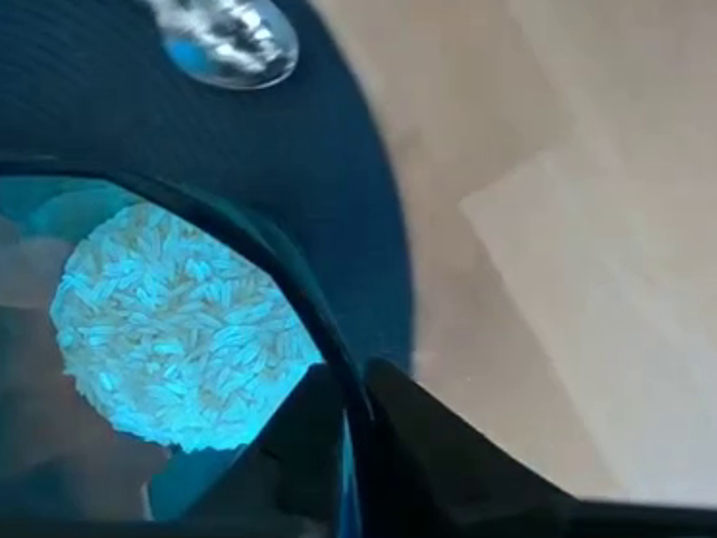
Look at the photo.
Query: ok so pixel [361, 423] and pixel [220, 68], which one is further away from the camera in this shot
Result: pixel [220, 68]
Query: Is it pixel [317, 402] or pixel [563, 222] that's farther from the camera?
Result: pixel [563, 222]
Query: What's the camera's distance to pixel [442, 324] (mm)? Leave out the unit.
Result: 242
